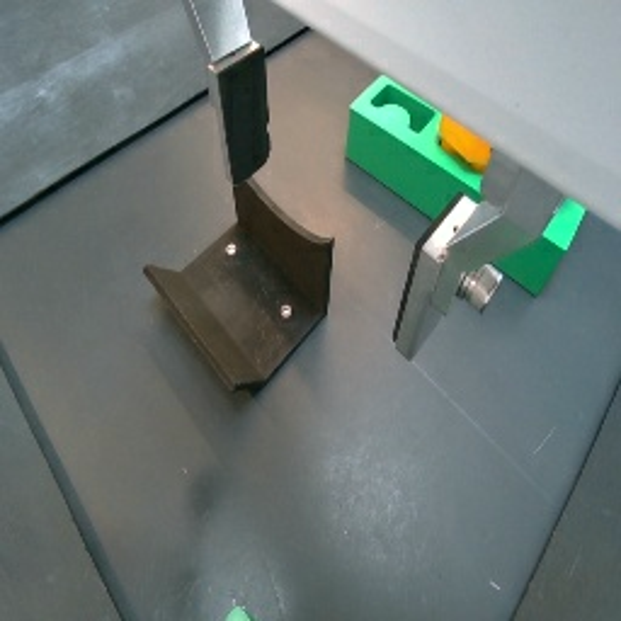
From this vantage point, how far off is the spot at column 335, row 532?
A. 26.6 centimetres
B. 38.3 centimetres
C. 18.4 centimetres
A. 26.6 centimetres
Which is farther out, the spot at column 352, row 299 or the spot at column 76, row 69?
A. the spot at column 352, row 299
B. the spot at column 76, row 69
B. the spot at column 76, row 69
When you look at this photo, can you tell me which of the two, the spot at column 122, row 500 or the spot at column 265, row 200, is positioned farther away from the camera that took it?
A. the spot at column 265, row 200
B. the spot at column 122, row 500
A. the spot at column 265, row 200
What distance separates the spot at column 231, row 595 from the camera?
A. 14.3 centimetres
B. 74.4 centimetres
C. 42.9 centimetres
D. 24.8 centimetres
D. 24.8 centimetres
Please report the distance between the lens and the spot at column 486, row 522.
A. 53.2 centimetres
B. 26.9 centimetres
B. 26.9 centimetres
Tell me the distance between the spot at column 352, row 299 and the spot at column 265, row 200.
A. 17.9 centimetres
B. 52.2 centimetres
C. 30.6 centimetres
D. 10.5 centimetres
D. 10.5 centimetres
